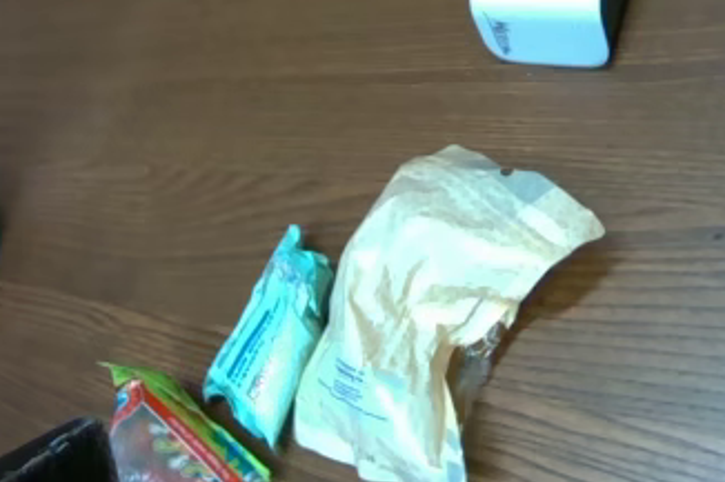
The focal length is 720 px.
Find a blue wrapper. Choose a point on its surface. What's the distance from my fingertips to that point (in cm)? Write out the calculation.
Where the fingertips would meet: pixel (456, 458), depth ≈ 9.5 cm
Blue wrapper: pixel (259, 363), depth ≈ 45.0 cm
Forward = object depth - fingertip depth = 45.0 - 9.5 = 35.5 cm
Right of the fingertips ≈ -12.4 cm
Down from the fingertips ≈ 7.1 cm
Total distance = √(forward² + right² + down²) = √(35.5² + (-12.4)² + 7.1²) = 38.3 cm
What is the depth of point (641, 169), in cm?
43.0
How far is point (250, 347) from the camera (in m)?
0.460
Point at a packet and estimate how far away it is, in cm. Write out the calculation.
Pixel: (472, 223)
Edges: (360, 475), (507, 171)
Apparent span = √((507 - 360)² + (475 - 171)²) = 338 px
Actual span ≈ 19.2 cm
Depth = focal length × actual span / apparent span = 720 × 19.2 / 338 = 40.9 cm
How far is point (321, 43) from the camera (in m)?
0.600
